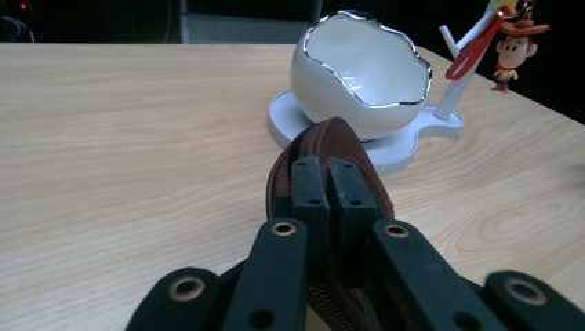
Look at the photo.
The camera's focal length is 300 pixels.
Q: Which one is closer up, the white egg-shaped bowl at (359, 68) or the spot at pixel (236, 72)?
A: It looks like the white egg-shaped bowl at (359, 68) is nearer.
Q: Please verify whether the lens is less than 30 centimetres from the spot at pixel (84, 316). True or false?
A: True
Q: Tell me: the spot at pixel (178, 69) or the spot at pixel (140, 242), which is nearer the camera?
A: Looks like the spot at pixel (140, 242).
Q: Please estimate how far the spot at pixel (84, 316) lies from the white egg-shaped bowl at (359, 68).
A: It comes to 32.6 centimetres.
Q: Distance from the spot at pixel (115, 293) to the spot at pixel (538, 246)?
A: Around 31.9 centimetres, point to point.
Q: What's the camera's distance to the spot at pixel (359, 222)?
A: 7.8 centimetres or so.
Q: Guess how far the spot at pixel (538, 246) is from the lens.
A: 25.0 centimetres.
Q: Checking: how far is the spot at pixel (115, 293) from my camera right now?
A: Maybe 16.9 centimetres.
